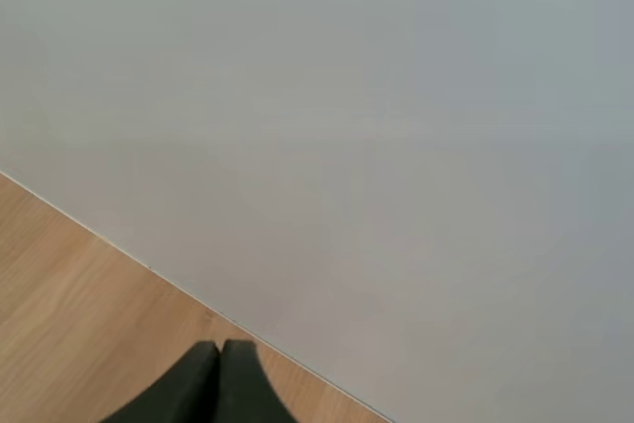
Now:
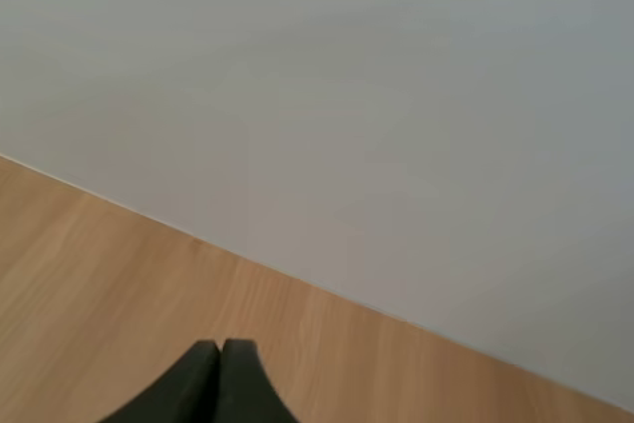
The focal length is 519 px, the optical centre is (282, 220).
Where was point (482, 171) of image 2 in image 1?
[554, 341]
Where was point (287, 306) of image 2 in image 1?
[294, 407]
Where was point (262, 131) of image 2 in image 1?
[294, 232]
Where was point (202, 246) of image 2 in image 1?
[213, 317]
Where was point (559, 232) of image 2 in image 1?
out of view
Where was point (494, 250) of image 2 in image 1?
[547, 413]
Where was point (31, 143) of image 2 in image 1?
[42, 174]
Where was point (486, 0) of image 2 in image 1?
[613, 172]
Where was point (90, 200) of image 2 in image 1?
[98, 246]
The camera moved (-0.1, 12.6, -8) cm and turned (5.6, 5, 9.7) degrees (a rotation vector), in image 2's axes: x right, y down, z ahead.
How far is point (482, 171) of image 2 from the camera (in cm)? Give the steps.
In image 1: (554, 341)
Lens distortion: small
Corrected for the turn = (554, 341) rotated by (-5.6, -5, -9.7) degrees = (524, 346)
Shift in y = 346 - 171 = 175 px
Pixels from centre = 346 - 220 = 126 px
Depth = (focal length × move down - pixels from centre × move ahead) / shift = (519 × 12.6 - 126 × (-8)) / 175 = (6539.4 - (-1008)) / 175 = 7547.4 / 175 = 43.1 cm
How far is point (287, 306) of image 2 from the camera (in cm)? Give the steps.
In image 1: (294, 407)
Lens distortion: small
Corrected for the turn = (294, 407) rotated by (-5.6, -5, -9.7) degrees = (285, 465)
Shift in y = 465 - 306 = 159 px
Pixels from centre = 465 - 220 = 245 px
Depth = (focal length × move down - pixels from centre × move ahead) / shift = (519 × 12.6 - 245 × (-8)) / 159 = (6539.4 - (-1960)) / 159 = 8499.4 / 159 = 53.5 cm
